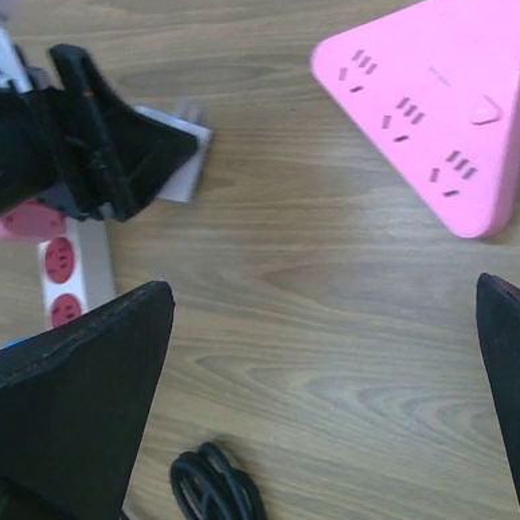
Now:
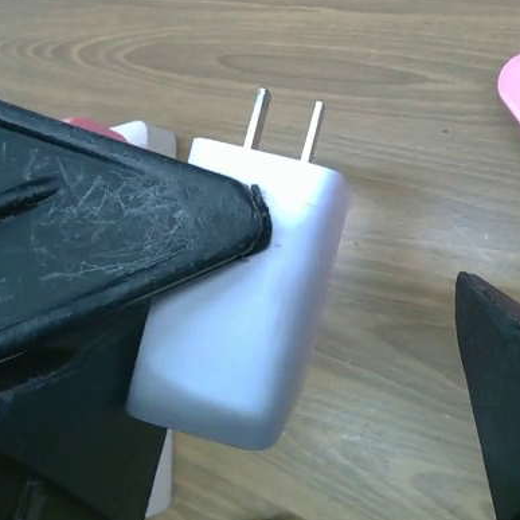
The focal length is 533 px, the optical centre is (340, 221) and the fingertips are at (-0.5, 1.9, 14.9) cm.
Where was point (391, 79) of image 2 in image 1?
[249, 75]
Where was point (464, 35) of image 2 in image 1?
[297, 29]
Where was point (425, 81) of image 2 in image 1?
[273, 72]
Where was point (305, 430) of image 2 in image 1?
[225, 367]
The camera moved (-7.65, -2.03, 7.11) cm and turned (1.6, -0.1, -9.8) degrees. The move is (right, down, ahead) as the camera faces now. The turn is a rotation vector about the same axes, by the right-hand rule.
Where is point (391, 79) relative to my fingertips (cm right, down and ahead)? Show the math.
Match in image 1: (249, 75)
Lens distortion: small
Corrected for the turn = (249, 75) rotated by (-1.6, 0.1, 9.8) degrees = (275, 78)
Parallax in x = 275 − 391 = -116 px
Pixels from centre = 275 − 340 = -65 px
Depth = (focal length × move right − pixels from centre × move ahead) / parallax = (533 × (-7.65) − (-65) × 7.11) / (-116) = (-4077.45 − (-462.15)) / (-116) = -3615.3 / (-116) = 31.2 cm
Right of the camera = (x − centre x) × depth / focal length = (391 − 340) × 31.2 / 533 = 3.0 cm
Down from the camera = (y − centre y) × depth / focal length = (79 − 221) × 31.2 / 533 = -8.3 cm
Offset = (right, down, depth) − fingertips = (3.0, -8.3, 31.2) − (-0.5, 1.9, 14.9) = (3.5, -10.2, 16.3) cm
Between the fingers? no
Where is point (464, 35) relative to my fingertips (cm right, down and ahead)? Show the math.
Match in image 1: (297, 29)
Lens distortion: small
Corrected for the turn = (297, 29) rotated by (-1.6, 0.1, 9.8) degrees = (330, 41)
Parallax in x = 330 − 464 = -134 px
Pixels from centre = 330 − 340 = -10 px
Depth = (focal length × move right − pixels from centre × move ahead) / parallax = (533 × (-7.65) − (-10) × 7.11) / (-134) = (-4077.45 − (-71.1)) / (-134) = -4006.35 / (-134) = 29.9 cm
Right of the camera = (x − centre x) × depth / focal length = (464 − 340) × 29.9 / 533 = 7.0 cm
Down from the camera = (y − centre y) × depth / focal length = (35 − 221) × 29.9 / 533 = -10.4 cm
Offset = (right, down, depth) − fingertips = (7.0, -10.4, 29.9) − (-0.5, 1.9, 14.9) = (7.5, -12.3, 15.0) cm
Between the fingers? no
